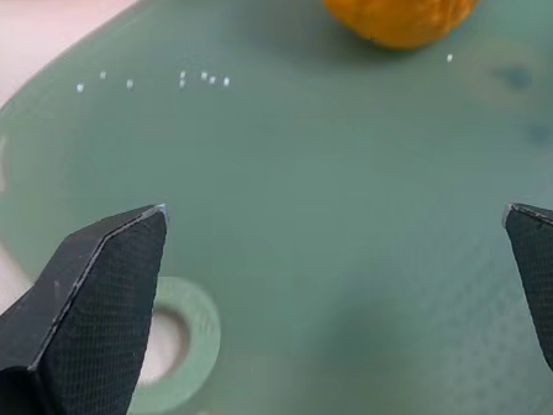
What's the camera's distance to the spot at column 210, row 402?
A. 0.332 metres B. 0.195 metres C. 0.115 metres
C. 0.115 metres
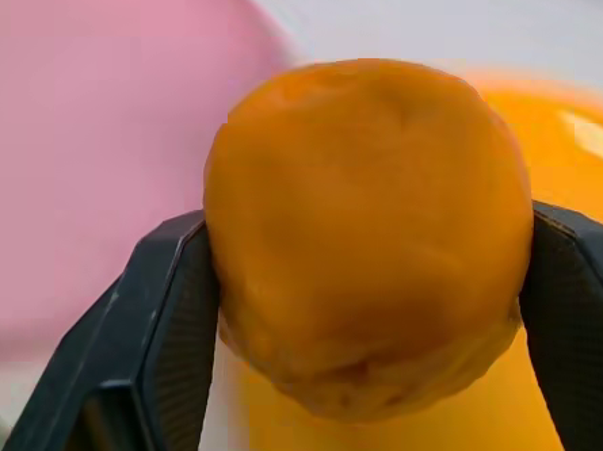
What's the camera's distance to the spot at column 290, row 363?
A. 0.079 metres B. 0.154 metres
A. 0.079 metres
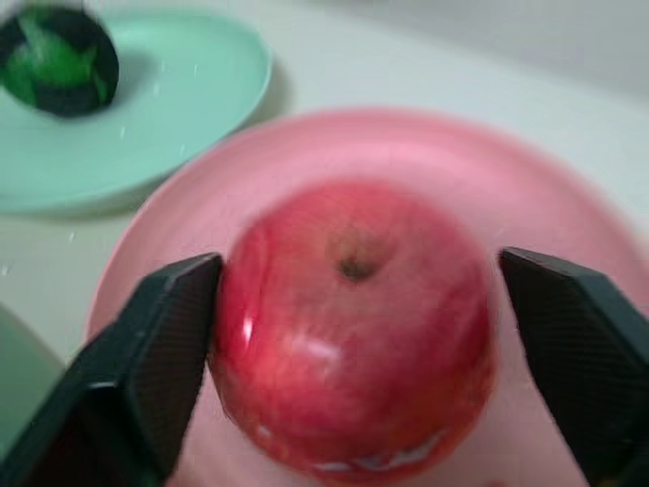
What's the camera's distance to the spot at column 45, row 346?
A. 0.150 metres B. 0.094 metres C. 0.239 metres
A. 0.150 metres
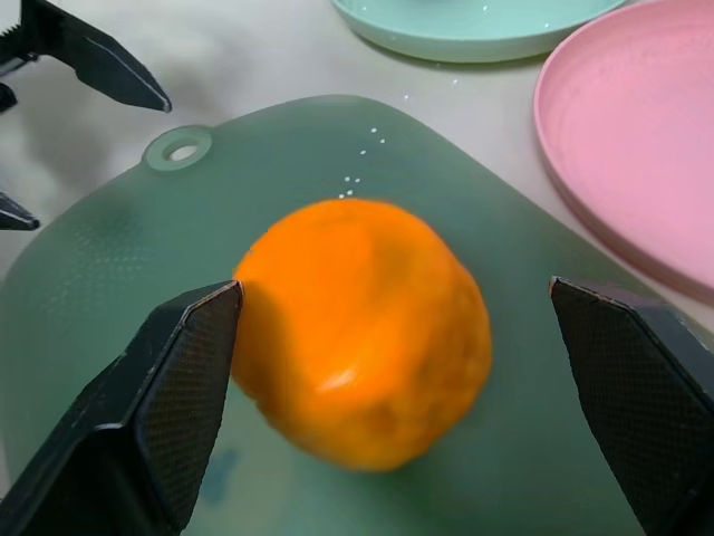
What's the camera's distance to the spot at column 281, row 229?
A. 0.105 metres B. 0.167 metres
A. 0.105 metres
